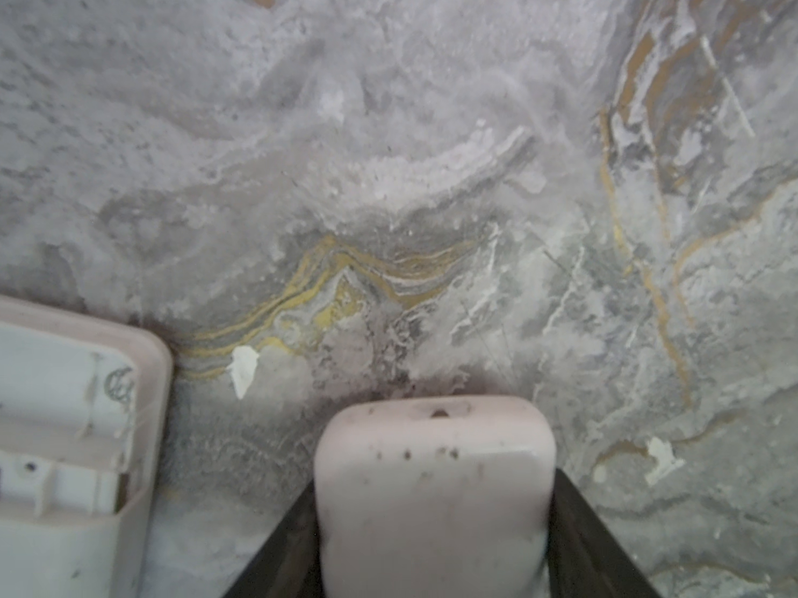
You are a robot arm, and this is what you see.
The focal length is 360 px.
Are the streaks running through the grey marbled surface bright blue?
No, the coloured streaks are yellow and golden brown.
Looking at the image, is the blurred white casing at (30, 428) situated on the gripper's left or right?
left
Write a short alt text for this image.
Two pale, rounded objects against a grey, gold-veined marbled surface.
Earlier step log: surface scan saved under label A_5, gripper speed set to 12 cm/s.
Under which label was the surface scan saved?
Label A_5
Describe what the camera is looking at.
The camera looks at a grey marbled surface with golden veins and white flecks, with a pale rounded object at the bottom centre and part of a white plastic object at the left edge.
